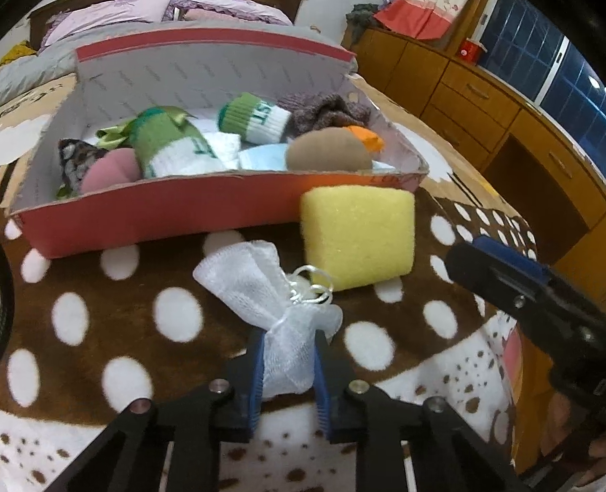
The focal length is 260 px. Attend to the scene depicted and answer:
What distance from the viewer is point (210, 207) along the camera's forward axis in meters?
0.13

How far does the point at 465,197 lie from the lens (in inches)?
12.84

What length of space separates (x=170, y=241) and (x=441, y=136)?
1530 millimetres

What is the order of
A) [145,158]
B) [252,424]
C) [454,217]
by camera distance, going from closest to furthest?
1. [252,424]
2. [145,158]
3. [454,217]

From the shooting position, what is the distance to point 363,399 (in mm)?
68

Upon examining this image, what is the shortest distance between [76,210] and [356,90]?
266 millimetres

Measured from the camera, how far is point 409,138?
15.69 inches

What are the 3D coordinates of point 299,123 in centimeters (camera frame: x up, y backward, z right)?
(10.0, -19.4, -0.2)

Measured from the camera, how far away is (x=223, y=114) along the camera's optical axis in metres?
0.17

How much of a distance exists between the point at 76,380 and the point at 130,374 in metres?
0.03

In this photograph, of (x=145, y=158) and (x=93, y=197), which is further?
(x=145, y=158)

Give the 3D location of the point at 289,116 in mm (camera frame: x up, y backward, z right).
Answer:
(102, -185, -9)

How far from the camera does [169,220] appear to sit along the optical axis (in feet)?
0.41

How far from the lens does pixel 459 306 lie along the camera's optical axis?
0.554ft

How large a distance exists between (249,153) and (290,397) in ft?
0.48

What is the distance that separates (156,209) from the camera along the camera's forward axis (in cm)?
11.3

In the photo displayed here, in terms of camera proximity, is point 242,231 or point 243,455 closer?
point 243,455

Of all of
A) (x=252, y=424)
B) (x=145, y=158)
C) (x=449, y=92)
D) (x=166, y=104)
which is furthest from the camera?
(x=449, y=92)

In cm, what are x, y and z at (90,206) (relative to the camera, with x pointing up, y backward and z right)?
(2.2, -9.0, -9.8)

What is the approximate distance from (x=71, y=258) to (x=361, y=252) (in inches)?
6.74

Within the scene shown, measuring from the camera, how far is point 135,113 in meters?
0.19

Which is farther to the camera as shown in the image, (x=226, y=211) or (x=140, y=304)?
(x=226, y=211)

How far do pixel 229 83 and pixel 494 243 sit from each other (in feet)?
0.86
